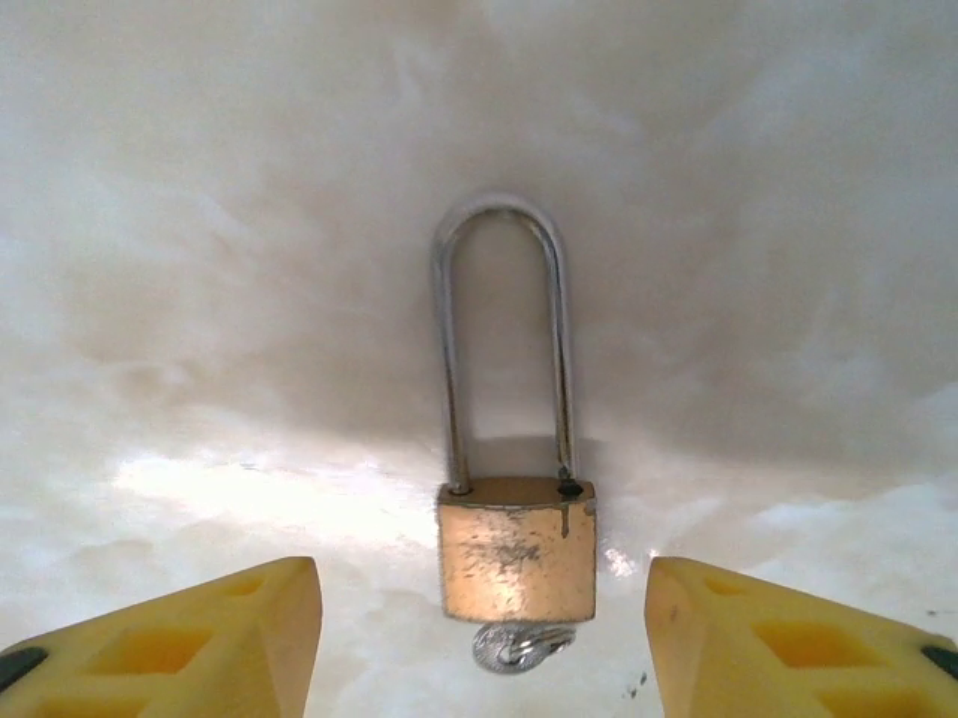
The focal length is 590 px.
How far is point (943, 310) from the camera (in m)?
0.105
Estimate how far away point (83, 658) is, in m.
0.062
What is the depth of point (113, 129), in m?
0.104
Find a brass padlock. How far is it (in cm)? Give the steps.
Location: (517, 534)
Opposite edges: (510, 194), (518, 620)
Size in pixels = √((518 - 510)² + (620 - 194)²) = 426 px
True size ≈ 7.9 cm
Distance = focal length · true size / size in pixels = 590 · 7.9 / 426 = 10.9 cm
